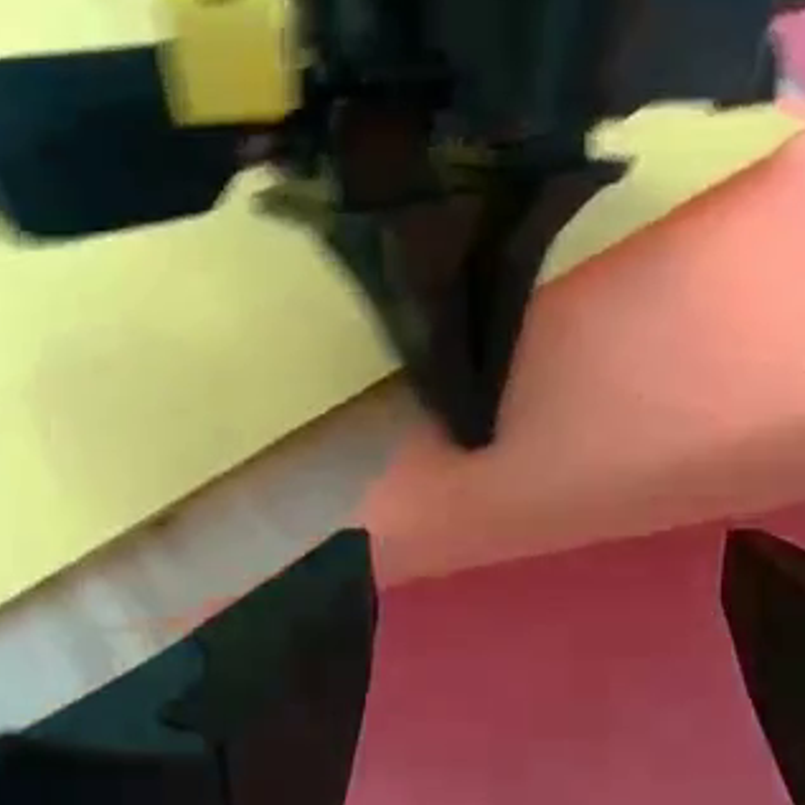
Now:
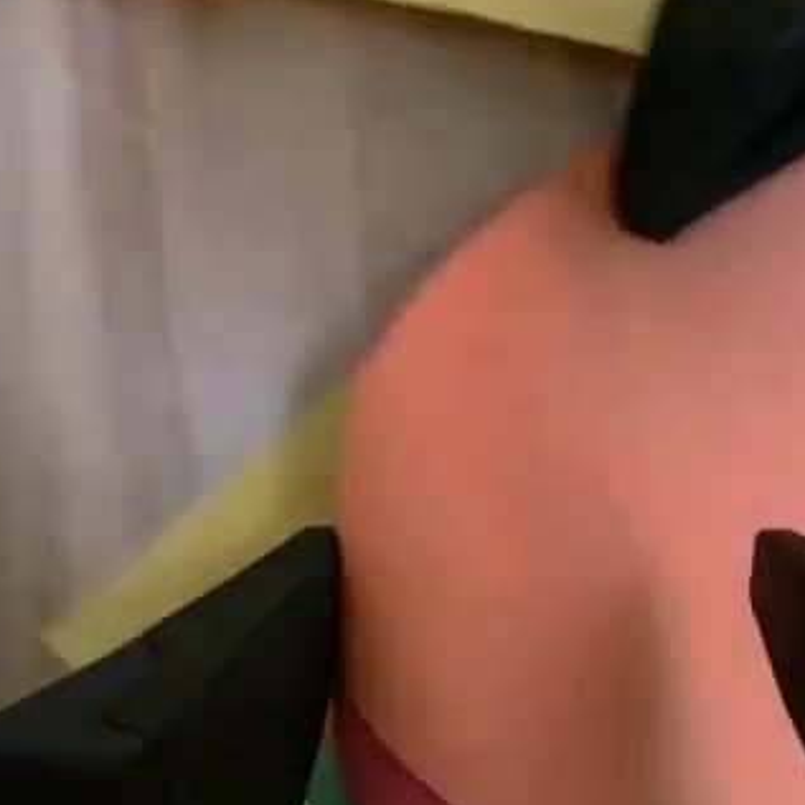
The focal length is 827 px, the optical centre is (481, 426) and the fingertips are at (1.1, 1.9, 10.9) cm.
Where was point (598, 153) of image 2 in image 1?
[420, 436]
